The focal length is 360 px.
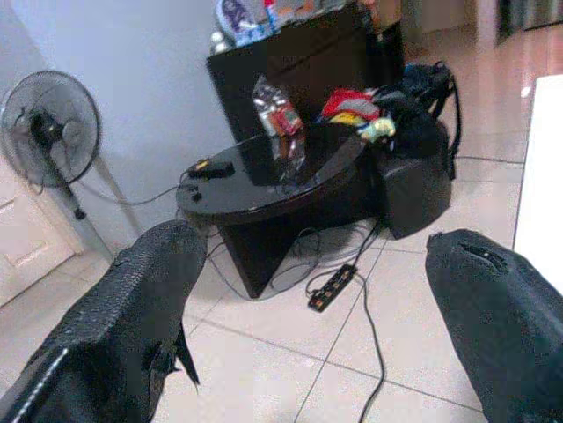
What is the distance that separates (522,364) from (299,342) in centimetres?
103.7

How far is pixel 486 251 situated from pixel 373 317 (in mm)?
1021

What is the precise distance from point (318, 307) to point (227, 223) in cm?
38.4

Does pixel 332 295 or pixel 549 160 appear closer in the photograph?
pixel 549 160

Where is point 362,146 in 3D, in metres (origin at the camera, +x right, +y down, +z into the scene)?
(0.244, -0.209, 1.164)

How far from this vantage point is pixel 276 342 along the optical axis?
41.78 inches

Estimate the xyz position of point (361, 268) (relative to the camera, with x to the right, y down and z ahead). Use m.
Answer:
(0.249, 0.190, 1.202)

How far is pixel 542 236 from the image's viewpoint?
0.296 meters

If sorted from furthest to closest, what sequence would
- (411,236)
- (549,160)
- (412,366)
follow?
(411,236)
(412,366)
(549,160)

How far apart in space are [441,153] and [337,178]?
15.53 inches

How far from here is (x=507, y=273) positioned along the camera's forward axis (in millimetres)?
69

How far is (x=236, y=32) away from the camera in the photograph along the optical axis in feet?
5.184

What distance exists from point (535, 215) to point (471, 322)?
304 millimetres

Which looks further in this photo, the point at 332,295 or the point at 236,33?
the point at 236,33

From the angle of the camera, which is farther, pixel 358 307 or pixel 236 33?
pixel 236 33

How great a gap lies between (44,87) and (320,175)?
3.057 feet

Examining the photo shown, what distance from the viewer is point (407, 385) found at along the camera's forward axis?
856mm

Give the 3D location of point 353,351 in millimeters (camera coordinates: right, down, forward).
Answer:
(177, 376, 967)

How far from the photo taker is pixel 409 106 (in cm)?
113.3

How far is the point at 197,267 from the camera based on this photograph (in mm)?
98

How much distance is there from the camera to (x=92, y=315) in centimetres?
6.0

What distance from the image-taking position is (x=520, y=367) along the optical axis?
63 mm

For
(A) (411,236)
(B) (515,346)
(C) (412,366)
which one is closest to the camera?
(B) (515,346)
